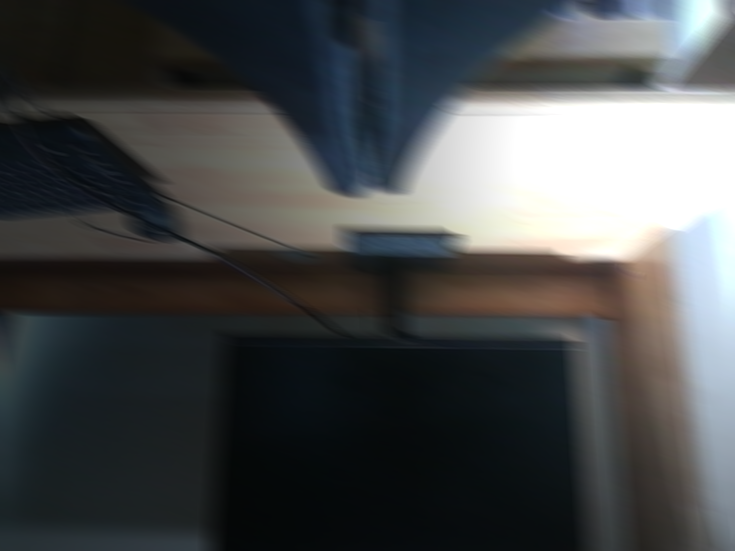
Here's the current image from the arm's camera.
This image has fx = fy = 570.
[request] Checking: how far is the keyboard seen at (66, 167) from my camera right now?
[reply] 0.615 meters.
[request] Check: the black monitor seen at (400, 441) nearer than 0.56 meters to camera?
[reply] Nope.
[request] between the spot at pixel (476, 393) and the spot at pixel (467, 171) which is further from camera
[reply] The spot at pixel (476, 393).
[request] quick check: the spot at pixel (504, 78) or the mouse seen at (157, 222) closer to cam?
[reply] The spot at pixel (504, 78).
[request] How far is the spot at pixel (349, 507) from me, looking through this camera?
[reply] 0.824 meters.
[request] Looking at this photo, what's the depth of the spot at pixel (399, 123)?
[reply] 0.091 meters.
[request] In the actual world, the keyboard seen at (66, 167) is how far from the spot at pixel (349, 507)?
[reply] 0.575 meters.
